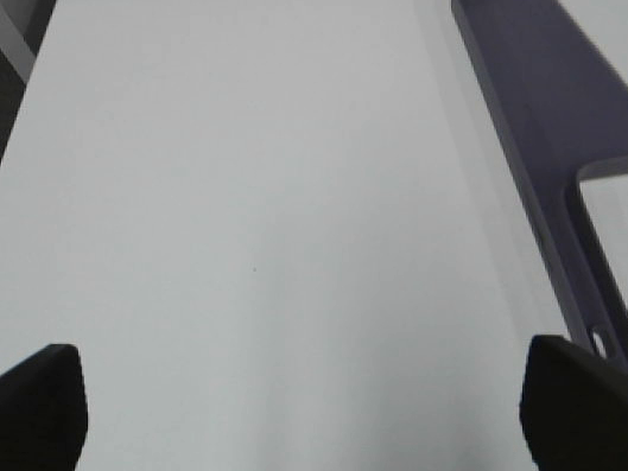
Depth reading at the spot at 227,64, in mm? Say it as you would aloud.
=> four hundred forty millimetres
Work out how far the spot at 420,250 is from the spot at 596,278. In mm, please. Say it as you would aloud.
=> one hundred three millimetres
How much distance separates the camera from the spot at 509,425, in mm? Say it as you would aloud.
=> three hundred twenty-three millimetres
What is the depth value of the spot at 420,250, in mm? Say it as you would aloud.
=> three hundred seventy millimetres
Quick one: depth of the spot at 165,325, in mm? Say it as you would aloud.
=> three hundred fifty-five millimetres
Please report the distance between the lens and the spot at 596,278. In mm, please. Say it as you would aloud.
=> three hundred fifty-four millimetres
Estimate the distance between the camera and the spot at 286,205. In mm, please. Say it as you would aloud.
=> three hundred eighty-seven millimetres
